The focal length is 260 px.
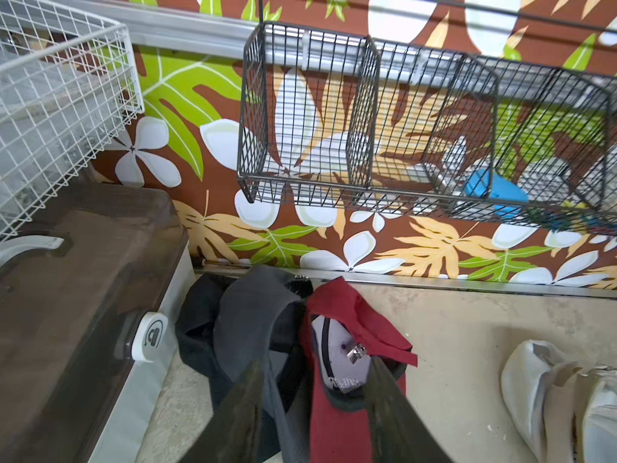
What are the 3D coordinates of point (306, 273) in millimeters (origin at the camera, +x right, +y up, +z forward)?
(-3, -87, 572)

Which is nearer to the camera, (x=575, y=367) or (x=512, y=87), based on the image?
(x=512, y=87)

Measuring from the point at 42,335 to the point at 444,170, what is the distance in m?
0.51

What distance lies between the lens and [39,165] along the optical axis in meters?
0.19

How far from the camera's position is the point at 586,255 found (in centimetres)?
54.6

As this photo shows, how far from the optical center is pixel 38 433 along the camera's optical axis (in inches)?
8.04

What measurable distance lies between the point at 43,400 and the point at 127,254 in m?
0.13

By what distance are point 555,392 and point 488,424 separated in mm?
106

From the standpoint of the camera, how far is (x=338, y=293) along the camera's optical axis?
1.270 ft

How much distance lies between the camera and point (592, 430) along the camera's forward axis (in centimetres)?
36.9

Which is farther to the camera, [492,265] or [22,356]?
[492,265]

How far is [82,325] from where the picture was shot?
9.51 inches

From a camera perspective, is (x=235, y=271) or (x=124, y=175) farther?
(x=235, y=271)

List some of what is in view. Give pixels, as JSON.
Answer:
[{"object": "metal buckle", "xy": [356, 352]}]

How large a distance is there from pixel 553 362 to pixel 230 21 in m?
0.63

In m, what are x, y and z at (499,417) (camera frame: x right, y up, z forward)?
(0.301, -0.274, 0.400)

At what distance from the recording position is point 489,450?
372mm

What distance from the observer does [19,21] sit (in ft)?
0.84
